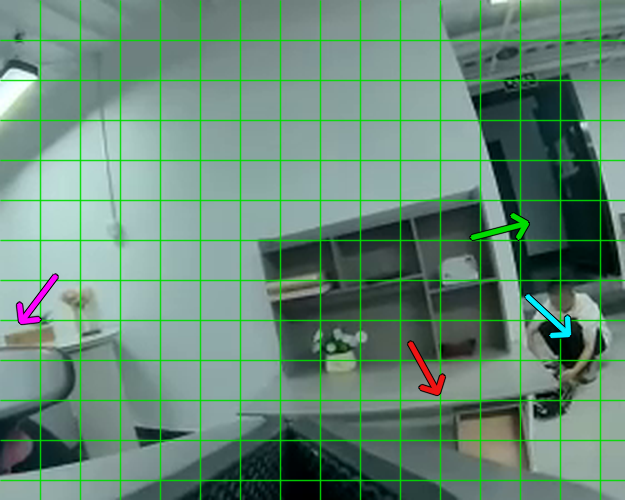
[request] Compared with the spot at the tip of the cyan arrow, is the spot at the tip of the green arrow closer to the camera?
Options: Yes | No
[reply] No
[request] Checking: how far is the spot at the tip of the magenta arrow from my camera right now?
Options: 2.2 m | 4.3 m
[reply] 2.2 m
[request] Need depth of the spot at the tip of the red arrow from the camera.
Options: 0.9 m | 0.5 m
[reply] 0.9 m
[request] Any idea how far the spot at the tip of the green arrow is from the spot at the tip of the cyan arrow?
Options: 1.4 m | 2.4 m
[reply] 2.4 m
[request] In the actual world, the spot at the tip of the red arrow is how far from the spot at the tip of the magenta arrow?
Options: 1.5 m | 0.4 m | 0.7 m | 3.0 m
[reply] 3.0 m
